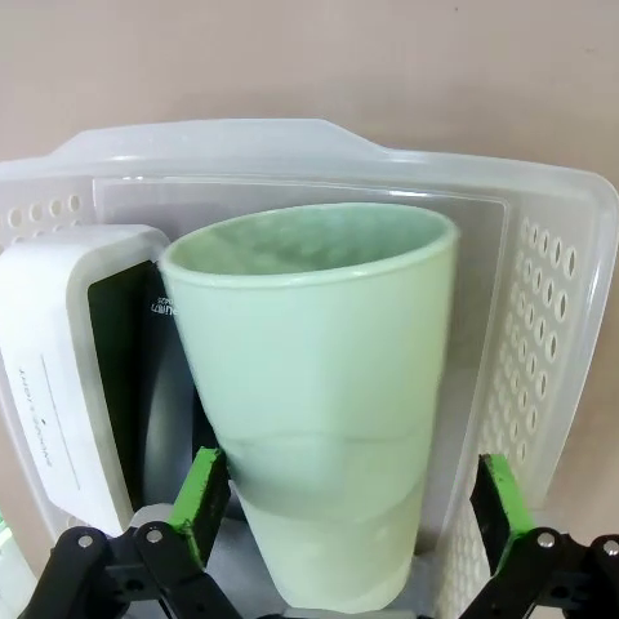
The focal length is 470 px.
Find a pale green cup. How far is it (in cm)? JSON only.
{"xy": [314, 308], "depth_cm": 10.1}
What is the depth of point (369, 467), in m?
0.125
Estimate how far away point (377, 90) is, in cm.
16.1
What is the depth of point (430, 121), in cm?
15.9
